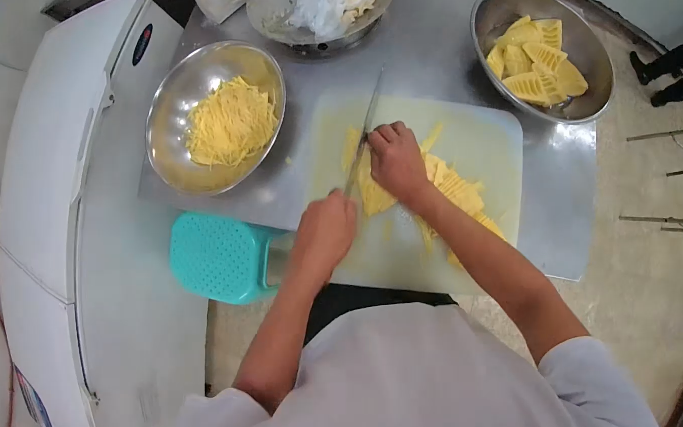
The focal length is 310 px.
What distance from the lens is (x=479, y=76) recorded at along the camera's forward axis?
569 millimetres

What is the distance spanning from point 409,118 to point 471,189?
0.165 metres

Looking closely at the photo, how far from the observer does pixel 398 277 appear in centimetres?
47.4

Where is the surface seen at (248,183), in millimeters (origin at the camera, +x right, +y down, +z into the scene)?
(-194, -65, 628)

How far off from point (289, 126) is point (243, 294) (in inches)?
21.02

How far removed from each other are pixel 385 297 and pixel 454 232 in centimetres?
14.9

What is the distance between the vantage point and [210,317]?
4.690 ft

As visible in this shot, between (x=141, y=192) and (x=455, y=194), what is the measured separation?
0.711 meters

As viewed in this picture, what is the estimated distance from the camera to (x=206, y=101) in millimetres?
564

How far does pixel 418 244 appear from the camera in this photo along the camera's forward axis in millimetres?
494

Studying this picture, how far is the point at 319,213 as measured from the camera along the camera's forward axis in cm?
37.0

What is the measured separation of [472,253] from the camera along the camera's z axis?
384 mm

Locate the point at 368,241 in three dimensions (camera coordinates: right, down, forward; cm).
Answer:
(4.4, 4.6, 50.7)

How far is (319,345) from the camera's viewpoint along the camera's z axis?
1.349ft

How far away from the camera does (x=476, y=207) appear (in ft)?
1.616

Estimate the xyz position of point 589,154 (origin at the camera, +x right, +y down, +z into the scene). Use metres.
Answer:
(0.540, -0.140, 0.511)

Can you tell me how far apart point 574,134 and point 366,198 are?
48.1cm
